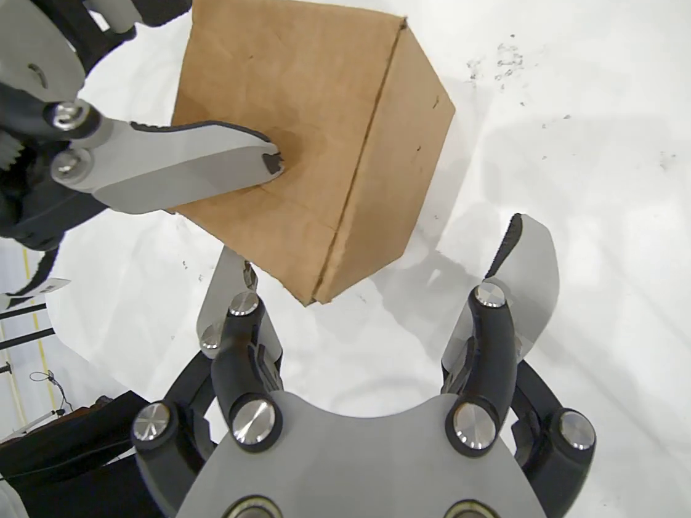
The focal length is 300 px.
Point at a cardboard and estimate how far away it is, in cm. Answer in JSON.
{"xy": [340, 86], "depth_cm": 8.0}
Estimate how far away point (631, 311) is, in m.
0.118
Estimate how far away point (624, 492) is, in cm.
12.2
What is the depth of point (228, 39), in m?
0.096
